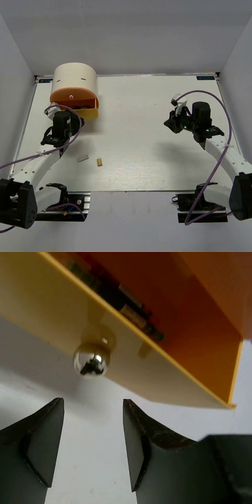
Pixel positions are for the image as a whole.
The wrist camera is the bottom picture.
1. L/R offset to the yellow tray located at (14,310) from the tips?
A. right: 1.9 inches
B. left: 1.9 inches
B
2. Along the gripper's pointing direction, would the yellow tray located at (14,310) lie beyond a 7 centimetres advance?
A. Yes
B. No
B
